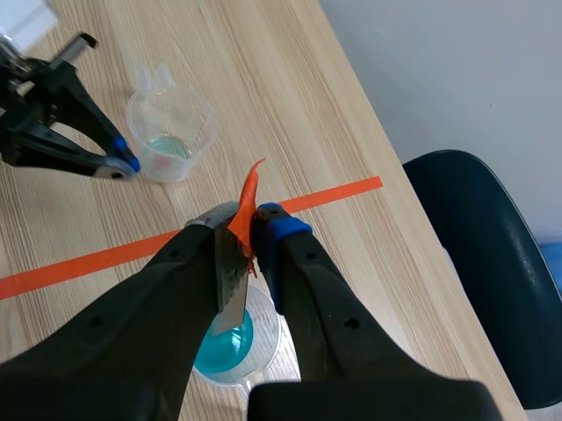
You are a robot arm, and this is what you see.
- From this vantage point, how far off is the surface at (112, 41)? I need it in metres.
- 0.469 m
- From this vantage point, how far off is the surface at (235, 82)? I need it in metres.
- 0.529 m
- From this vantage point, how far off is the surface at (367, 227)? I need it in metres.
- 0.533 m
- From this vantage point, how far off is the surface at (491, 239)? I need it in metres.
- 0.579 m
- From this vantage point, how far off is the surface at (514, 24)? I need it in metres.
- 0.808 m
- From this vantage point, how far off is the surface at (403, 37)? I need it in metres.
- 0.925 m
